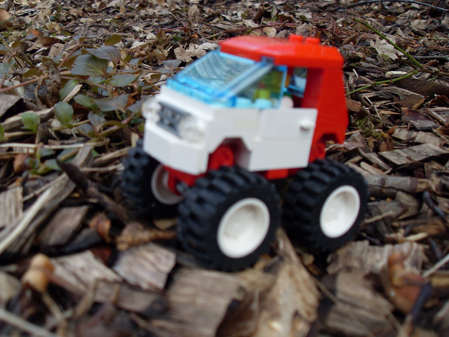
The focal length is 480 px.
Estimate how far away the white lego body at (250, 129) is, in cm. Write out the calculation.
Opposite edges: (145, 126), (310, 151)
Real size ≈ 5.4 cm
Apparent size = sqrt((310 - 145)^2 + (151 - 126)^2) = 167 px
Distance = focal length * real size / apparent size = 480 * 5.4 / 167 = 15.5 cm
